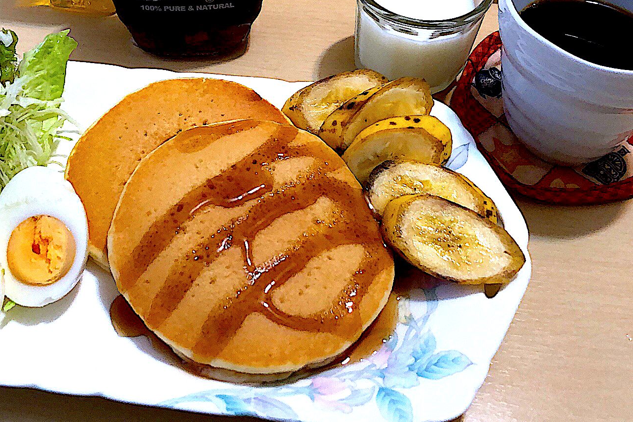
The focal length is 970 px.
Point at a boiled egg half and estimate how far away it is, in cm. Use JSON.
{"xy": [39, 236], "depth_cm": 38.0}
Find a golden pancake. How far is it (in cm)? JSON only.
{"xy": [250, 249], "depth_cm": 36.8}
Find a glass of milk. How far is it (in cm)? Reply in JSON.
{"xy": [419, 8], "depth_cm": 45.4}
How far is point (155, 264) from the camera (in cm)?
36.7
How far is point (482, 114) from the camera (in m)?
0.442
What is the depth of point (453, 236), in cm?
36.5
